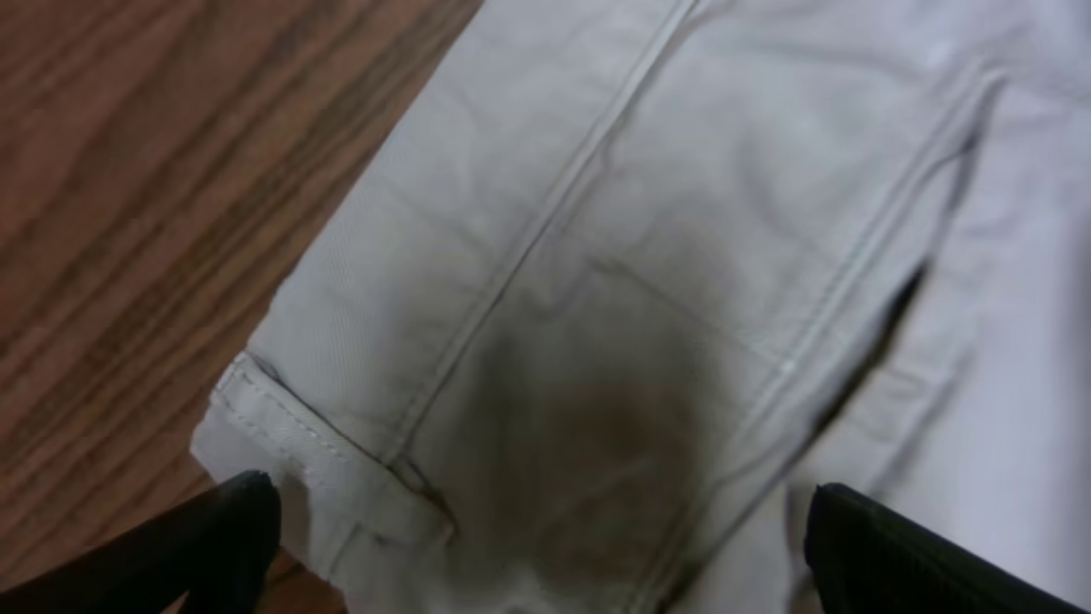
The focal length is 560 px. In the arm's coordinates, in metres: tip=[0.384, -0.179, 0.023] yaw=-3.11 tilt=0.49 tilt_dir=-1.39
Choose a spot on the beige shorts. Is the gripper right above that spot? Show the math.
Beige shorts: at (563, 410)
Where the gripper would land: (555, 457)
Error right in the image ≈ 0.001 m
Error up in the image ≈ 0.011 m
Image right, in the arm's axes = (cos(yaw), sin(yaw)) = (cos(-3.11), sin(-3.11)) = (-1.000, -0.032)
Image up, in the arm's axes = (-sin(yaw), cos(yaw)) = (0.032, -1.000)
Move = error right · image right + error up · image up = 0.001 · (-1.000, -0.032) + 0.011 · (0.032, -1.000) = (-0.001, -0.011) m
Target = tip + move = (0.384, -0.179) + (-0.001, -0.011) = (0.383, -0.190) m
Distance to move = √((-0.001)² + (-0.011)²) = 0.011 m
Lined up (within 0.02 m)? 0.011 < 0.02, so yes
